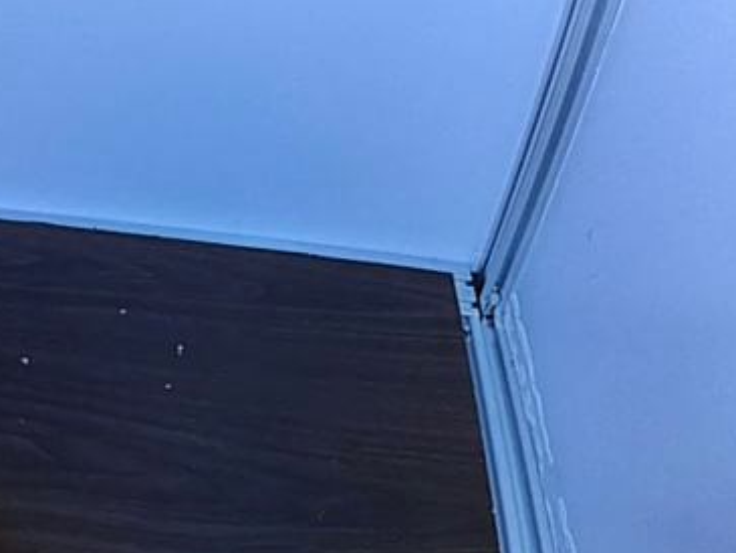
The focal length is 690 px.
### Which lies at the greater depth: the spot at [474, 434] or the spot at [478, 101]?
the spot at [478, 101]

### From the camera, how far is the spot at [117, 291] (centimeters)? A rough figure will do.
approximately 51 cm

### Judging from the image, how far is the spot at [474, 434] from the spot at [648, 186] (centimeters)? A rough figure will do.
approximately 20 cm

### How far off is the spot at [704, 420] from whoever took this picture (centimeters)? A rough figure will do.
approximately 32 cm

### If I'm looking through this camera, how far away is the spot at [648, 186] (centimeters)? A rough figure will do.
approximately 41 cm

